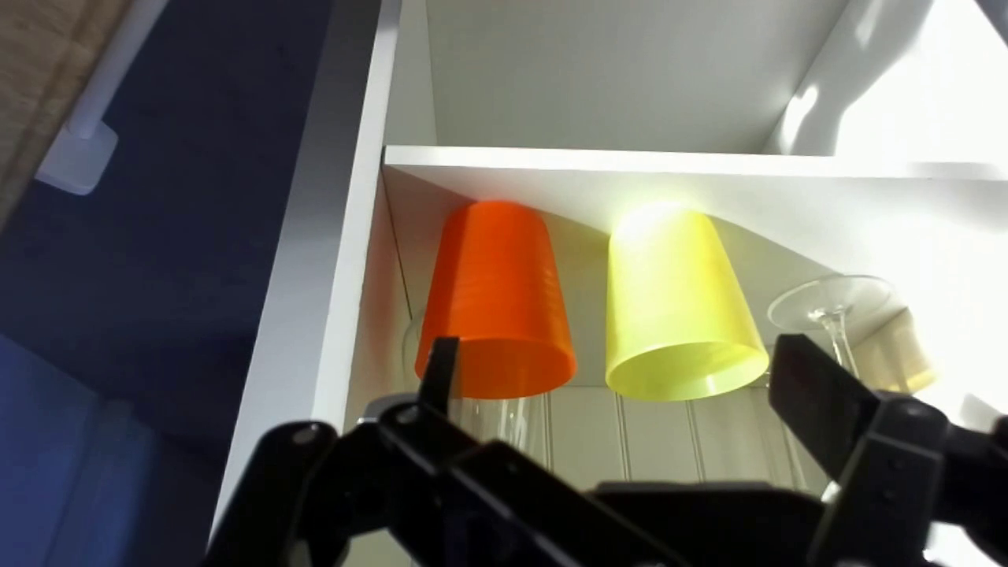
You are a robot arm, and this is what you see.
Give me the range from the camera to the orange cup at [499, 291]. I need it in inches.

10.1

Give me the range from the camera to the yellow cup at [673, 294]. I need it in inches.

10.5

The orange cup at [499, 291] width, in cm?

6.3

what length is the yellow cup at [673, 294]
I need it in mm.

99

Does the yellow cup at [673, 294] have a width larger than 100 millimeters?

Nope

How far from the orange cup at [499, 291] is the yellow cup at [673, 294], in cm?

8.1

